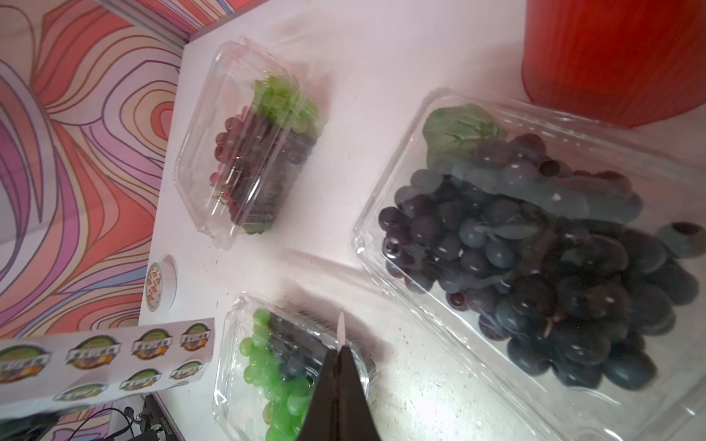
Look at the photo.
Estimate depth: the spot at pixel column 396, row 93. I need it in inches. approximately 10.0 inches
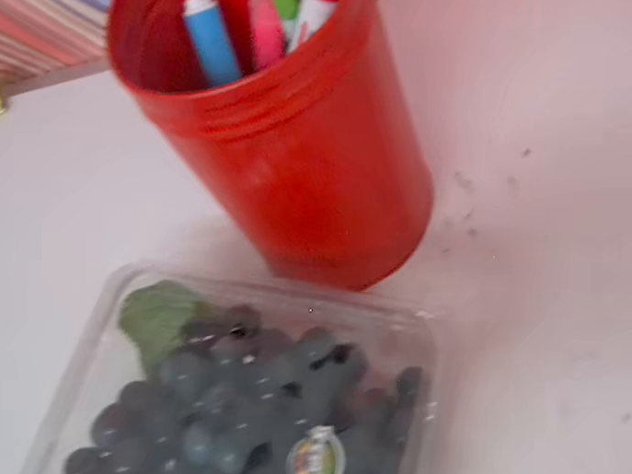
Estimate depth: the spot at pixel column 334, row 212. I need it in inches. approximately 11.4 inches
